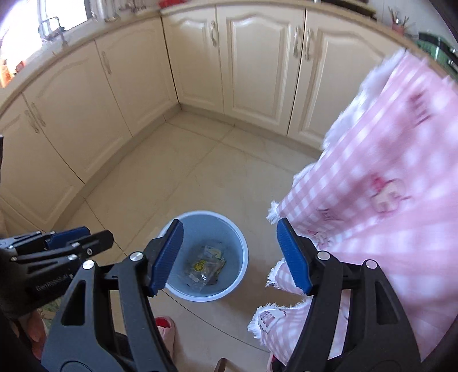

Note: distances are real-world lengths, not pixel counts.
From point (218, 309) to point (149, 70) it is 125.7 cm.
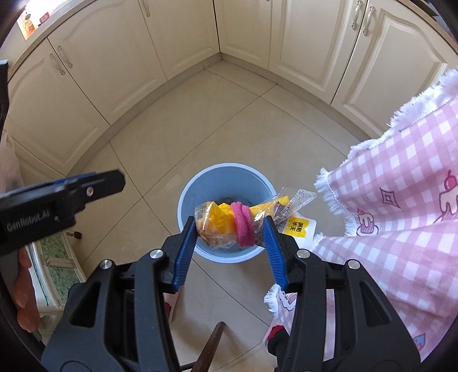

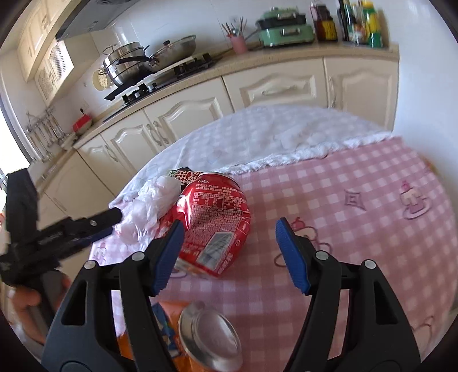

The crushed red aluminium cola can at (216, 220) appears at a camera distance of 16.0 cm.
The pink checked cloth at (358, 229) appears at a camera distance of 13.6 cm.
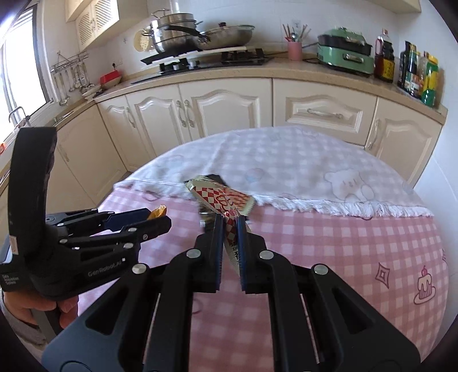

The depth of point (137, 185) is 26.4 cm.
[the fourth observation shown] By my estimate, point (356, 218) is 17.6 cm from the camera.
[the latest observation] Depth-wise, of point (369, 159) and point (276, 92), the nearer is point (369, 159).
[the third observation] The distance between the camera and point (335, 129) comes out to 24.7 cm.
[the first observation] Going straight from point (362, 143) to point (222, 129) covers 104.0 cm.
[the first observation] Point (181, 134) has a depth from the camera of 110.0 cm.
